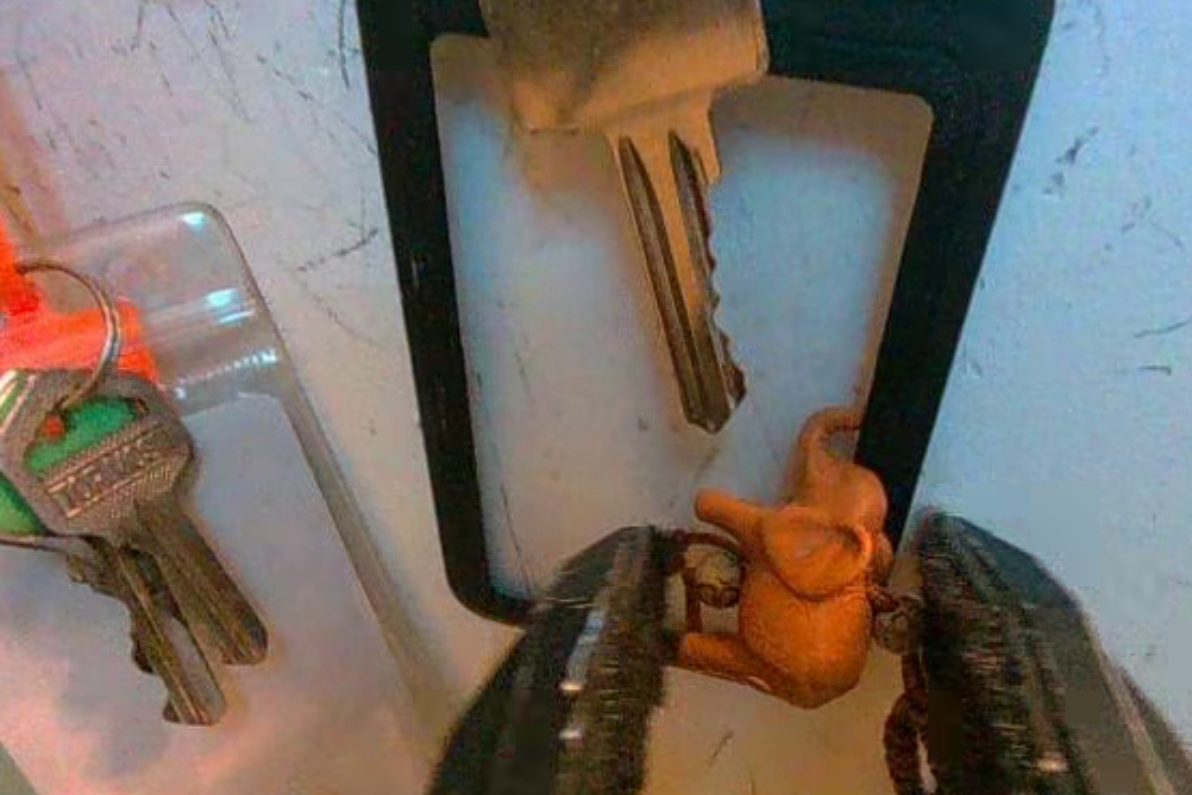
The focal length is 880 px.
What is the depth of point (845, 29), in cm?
8.0
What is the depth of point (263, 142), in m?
0.105
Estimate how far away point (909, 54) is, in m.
0.080
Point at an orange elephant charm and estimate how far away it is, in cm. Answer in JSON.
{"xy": [819, 551], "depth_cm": 9.6}
